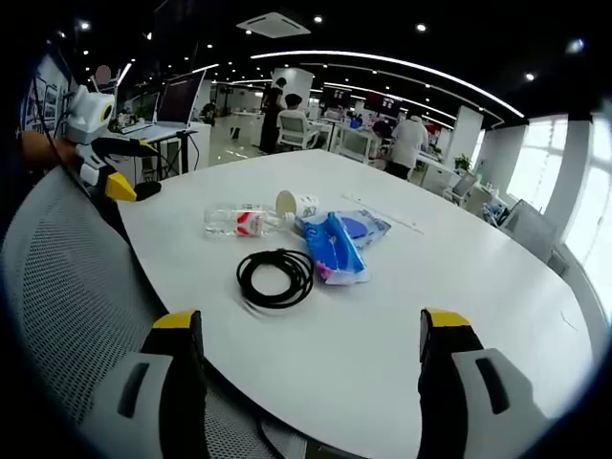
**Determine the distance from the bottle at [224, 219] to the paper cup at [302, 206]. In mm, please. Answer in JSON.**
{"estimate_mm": 163}

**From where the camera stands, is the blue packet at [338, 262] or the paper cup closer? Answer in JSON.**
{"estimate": "blue packet"}

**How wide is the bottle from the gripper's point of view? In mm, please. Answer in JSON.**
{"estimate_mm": 60}

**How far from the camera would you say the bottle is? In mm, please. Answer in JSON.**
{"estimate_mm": 353}

